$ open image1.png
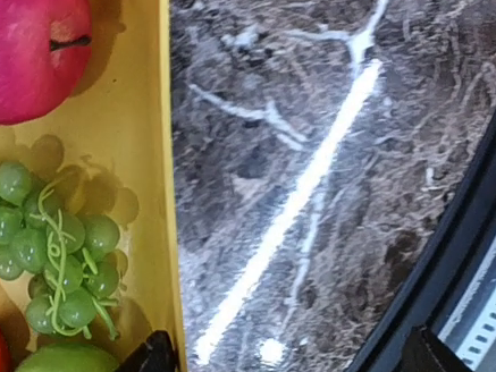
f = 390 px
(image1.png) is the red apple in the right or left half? left
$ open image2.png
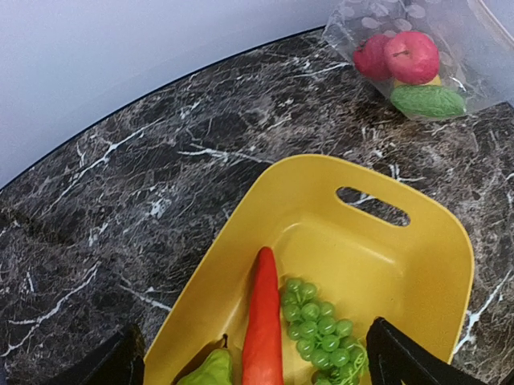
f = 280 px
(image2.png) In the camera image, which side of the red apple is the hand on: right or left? left
